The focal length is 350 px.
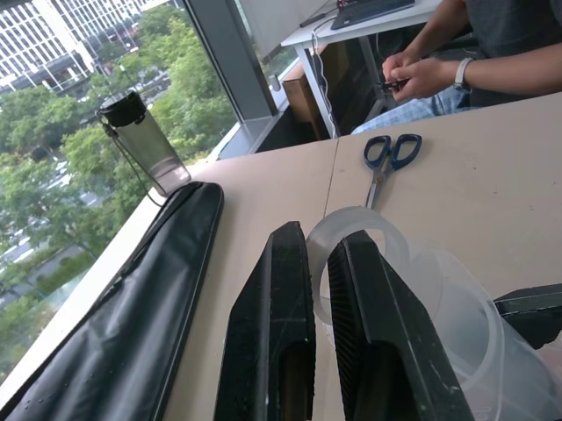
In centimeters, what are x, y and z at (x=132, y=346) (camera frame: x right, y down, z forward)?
(-14.8, 13.2, 34.0)

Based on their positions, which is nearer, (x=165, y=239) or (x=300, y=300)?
(x=300, y=300)

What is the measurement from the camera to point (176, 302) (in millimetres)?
372

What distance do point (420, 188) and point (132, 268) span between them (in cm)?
35.6

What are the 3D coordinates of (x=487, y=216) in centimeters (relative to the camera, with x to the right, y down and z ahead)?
(20.4, 0.3, 34.0)

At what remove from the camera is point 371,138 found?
0.510 m

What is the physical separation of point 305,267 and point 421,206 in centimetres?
34.0

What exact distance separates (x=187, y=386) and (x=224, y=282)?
0.114m

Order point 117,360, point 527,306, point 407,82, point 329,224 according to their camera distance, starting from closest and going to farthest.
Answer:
point 329,224, point 527,306, point 117,360, point 407,82

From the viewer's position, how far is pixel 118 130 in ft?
1.842

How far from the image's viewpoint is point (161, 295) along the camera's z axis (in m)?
0.378

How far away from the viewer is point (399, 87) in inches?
30.12

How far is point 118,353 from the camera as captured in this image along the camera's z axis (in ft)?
1.105

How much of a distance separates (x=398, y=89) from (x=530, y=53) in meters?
0.256

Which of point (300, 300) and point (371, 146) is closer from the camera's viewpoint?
point (300, 300)

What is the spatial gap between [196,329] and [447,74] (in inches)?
26.31

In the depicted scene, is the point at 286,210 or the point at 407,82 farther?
the point at 407,82

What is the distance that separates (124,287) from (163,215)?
111mm

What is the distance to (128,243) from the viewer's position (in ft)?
1.996

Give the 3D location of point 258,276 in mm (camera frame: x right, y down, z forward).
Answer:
(-5, 13, 74)

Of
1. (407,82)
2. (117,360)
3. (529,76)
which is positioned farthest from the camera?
(407,82)

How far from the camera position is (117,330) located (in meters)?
0.356

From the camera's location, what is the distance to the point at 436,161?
427mm
